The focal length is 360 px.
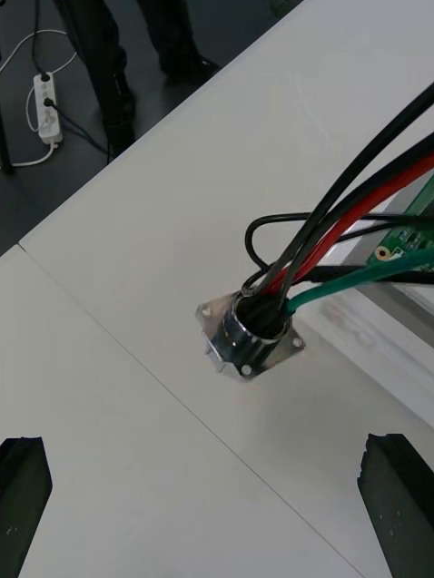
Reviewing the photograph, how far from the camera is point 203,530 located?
298 millimetres

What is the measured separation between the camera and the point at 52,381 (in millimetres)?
338

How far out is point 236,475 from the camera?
31.2cm

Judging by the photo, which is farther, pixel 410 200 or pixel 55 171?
pixel 55 171

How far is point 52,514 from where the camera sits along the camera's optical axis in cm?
30.0

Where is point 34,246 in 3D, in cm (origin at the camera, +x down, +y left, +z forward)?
(-4.7, 19.8, 38.4)

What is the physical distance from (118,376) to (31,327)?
10.4cm

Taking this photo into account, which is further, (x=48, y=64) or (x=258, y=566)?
(x=48, y=64)

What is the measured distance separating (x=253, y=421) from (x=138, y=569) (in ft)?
0.494

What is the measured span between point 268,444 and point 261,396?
4.2 centimetres

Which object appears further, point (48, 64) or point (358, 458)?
point (48, 64)

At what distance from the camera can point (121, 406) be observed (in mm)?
331

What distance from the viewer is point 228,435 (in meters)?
0.322

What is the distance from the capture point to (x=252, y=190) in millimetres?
412

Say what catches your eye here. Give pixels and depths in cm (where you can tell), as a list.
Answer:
- flanged socket (252, 338)
- board (412, 239): 22.3 cm
- wires (354, 208)

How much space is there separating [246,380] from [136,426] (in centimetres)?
11.0

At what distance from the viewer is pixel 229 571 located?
0.946ft

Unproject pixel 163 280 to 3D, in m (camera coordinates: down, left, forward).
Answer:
(-0.009, 0.056, 0.374)
